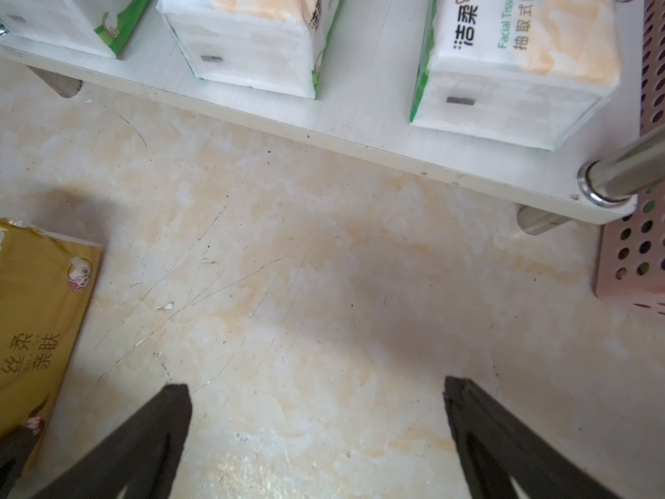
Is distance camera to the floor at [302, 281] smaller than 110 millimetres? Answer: No.
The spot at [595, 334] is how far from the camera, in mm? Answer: About 227 millimetres from the camera.
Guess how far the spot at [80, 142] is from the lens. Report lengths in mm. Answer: Depth: 260 millimetres.
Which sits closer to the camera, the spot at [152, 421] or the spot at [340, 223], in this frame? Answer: Should be the spot at [152, 421].
